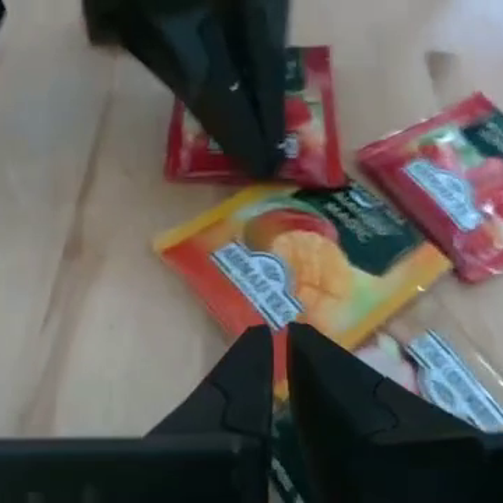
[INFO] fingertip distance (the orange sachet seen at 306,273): 36 millimetres.
